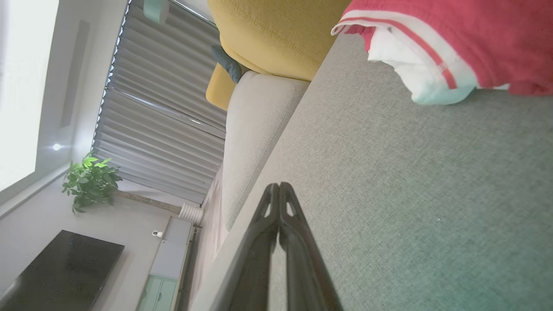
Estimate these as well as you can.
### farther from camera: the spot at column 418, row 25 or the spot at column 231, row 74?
The spot at column 231, row 74.

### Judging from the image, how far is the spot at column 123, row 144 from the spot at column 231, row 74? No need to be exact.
Approximately 259cm.

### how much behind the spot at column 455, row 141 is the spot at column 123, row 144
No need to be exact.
Approximately 347cm.

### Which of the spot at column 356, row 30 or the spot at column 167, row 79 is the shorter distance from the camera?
The spot at column 356, row 30.

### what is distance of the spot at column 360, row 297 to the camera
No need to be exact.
Approximately 14cm.

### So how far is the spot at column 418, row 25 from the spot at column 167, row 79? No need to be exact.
Approximately 392cm.

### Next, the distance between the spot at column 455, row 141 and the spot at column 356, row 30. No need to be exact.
Approximately 16cm.

